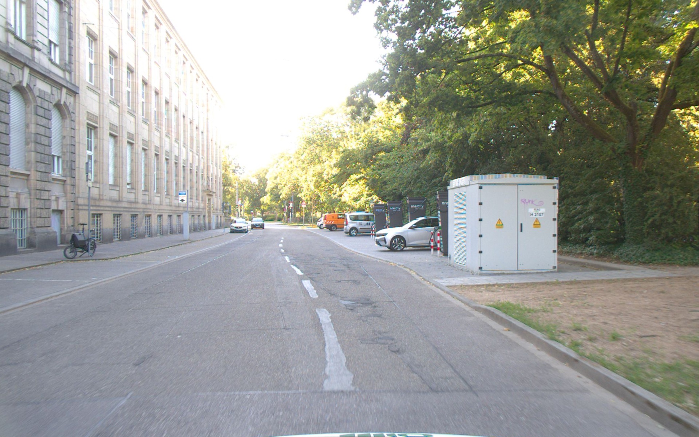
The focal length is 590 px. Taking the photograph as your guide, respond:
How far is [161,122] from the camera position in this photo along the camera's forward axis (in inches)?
1695

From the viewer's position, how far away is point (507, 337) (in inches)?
295

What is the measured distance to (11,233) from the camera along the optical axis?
20.6 m

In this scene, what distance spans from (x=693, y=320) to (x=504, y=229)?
7473 millimetres

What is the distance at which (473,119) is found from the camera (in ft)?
82.5

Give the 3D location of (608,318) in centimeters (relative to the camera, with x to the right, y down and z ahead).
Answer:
(352, 137, 816)

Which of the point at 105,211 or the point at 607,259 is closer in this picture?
the point at 607,259

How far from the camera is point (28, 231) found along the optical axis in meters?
22.4

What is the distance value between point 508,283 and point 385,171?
2887cm

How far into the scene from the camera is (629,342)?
673cm

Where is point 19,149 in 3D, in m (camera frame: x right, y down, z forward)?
(-12.57, -2.34, 21.99)

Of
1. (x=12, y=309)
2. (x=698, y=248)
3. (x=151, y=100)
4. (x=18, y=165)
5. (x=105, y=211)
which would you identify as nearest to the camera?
(x=12, y=309)

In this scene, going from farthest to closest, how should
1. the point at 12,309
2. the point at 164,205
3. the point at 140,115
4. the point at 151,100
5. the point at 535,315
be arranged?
1. the point at 164,205
2. the point at 151,100
3. the point at 140,115
4. the point at 12,309
5. the point at 535,315

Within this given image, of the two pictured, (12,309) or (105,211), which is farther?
(105,211)

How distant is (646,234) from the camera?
57.8 feet

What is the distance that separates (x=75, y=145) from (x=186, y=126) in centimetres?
2673

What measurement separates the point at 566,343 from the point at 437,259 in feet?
45.0

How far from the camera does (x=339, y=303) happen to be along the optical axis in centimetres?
1024

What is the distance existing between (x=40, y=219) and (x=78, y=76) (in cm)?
722

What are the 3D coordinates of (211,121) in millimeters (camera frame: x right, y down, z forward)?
(-16856, -10500, 68985)

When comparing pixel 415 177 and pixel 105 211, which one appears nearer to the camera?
pixel 105 211

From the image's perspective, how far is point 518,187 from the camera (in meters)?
15.2

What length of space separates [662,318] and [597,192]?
12967 millimetres
